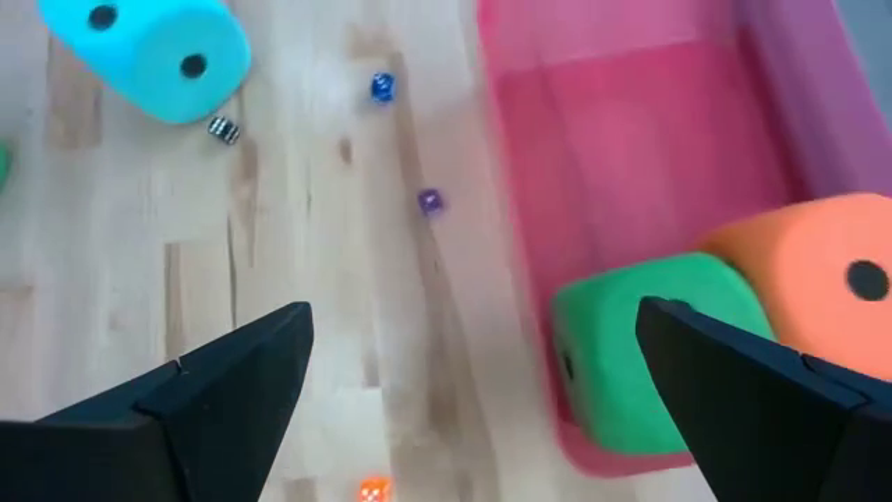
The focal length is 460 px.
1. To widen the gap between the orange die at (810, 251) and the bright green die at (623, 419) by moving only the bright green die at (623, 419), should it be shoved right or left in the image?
left
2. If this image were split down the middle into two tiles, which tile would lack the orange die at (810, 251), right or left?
left
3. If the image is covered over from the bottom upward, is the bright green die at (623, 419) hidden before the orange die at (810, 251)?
yes
